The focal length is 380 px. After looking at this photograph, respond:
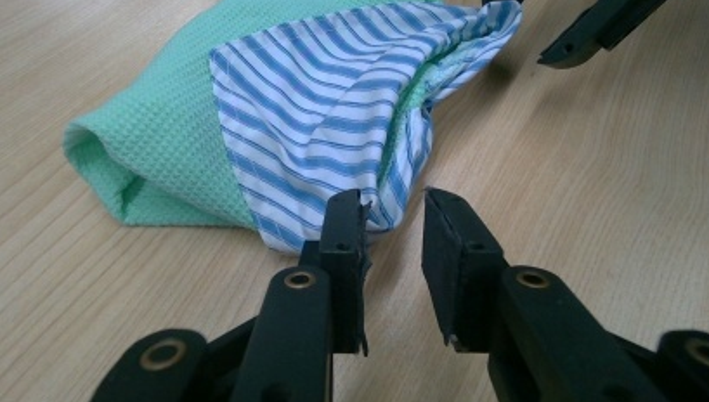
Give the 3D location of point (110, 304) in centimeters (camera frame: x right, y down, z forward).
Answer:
(-8.8, 3.7, 13.5)

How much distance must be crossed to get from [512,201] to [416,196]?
0.037m

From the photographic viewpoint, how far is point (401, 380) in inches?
4.73

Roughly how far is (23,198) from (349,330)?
161 mm

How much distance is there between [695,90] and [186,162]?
0.222 meters

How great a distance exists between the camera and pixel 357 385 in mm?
120

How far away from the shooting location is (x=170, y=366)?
0.054 meters

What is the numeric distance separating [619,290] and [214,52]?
17.0 cm

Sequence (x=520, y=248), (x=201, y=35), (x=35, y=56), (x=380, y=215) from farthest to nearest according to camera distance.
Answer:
(x=35, y=56)
(x=201, y=35)
(x=520, y=248)
(x=380, y=215)

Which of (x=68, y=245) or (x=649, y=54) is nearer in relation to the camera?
(x=68, y=245)

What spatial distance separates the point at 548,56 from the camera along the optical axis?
149 millimetres

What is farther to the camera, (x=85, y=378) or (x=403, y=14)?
(x=403, y=14)

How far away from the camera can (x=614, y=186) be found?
5.90 inches

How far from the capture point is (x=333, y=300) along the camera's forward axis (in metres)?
0.076

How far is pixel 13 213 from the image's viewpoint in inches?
6.02

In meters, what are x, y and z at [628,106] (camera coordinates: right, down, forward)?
(0.124, -0.043, 0.168)

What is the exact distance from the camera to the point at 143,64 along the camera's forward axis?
19.2cm

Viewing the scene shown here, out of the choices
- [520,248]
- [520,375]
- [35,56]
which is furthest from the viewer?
[35,56]

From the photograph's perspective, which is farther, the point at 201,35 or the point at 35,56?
the point at 35,56

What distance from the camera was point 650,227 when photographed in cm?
14.1

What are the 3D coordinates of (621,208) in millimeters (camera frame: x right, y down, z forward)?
(103, 3, 145)

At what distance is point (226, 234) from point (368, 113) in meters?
0.072
